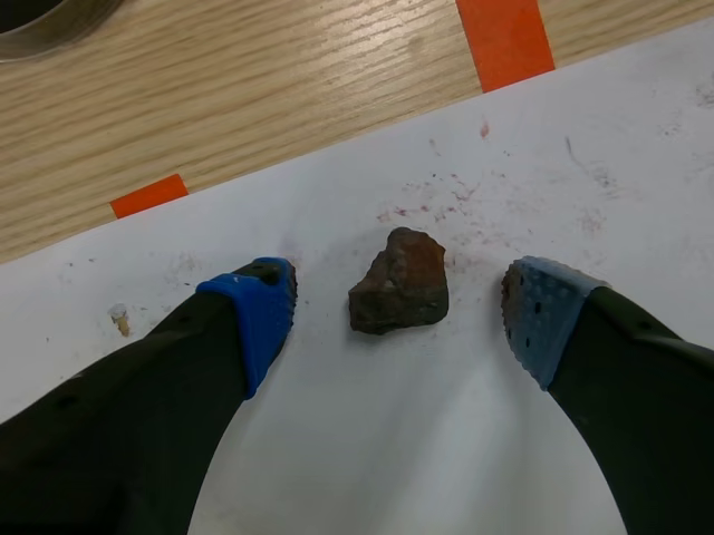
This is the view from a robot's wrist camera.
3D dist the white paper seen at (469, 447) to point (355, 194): 8.1 centimeters
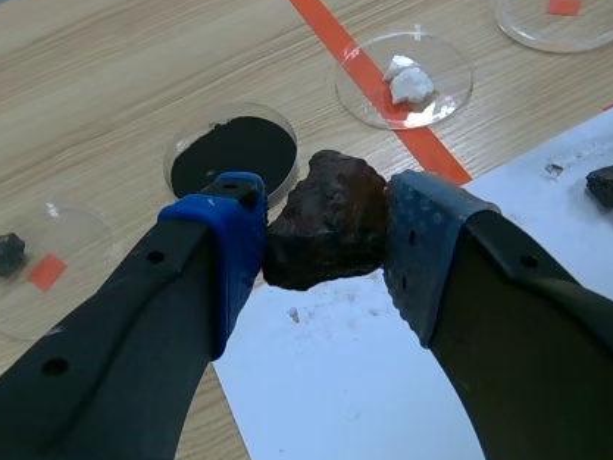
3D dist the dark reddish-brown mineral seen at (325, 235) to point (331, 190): 1.3 centimeters
